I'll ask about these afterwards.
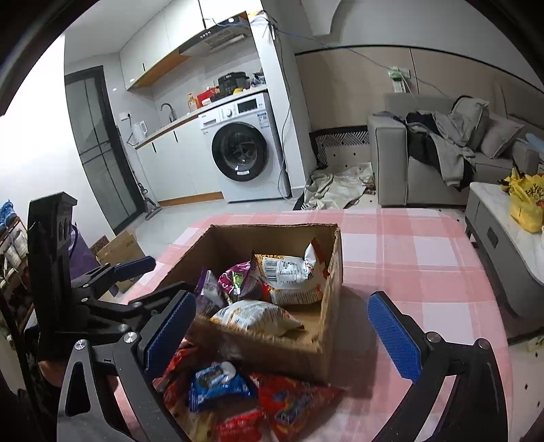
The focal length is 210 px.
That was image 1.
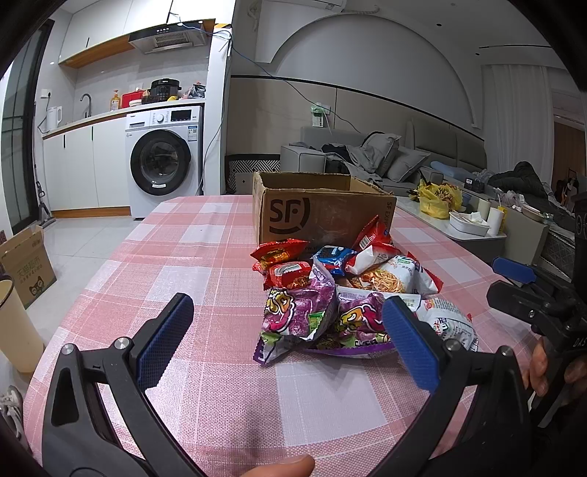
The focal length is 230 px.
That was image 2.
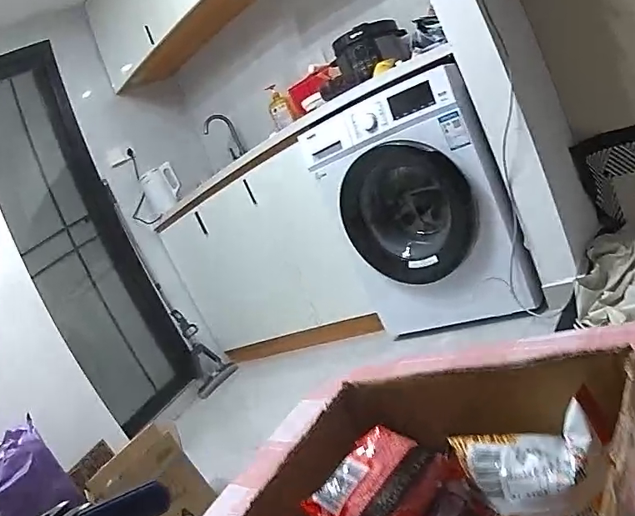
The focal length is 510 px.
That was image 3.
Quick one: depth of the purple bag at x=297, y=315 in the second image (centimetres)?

22cm

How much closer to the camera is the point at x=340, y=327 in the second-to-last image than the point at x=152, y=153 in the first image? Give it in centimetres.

191cm

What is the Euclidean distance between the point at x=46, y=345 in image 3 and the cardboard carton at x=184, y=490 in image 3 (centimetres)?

79cm

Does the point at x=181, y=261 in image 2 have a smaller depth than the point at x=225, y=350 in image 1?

nope

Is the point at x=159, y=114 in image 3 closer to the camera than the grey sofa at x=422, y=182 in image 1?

nope

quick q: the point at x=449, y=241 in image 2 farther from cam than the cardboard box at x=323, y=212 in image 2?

yep

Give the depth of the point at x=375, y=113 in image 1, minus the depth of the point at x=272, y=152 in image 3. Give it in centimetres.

-77cm

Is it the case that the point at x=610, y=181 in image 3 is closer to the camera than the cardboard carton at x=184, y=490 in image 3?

nope

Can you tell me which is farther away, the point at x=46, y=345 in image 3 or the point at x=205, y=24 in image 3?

the point at x=205, y=24 in image 3

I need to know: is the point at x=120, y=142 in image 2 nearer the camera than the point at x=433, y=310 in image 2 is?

nope

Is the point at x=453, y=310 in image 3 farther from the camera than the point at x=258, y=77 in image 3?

nope

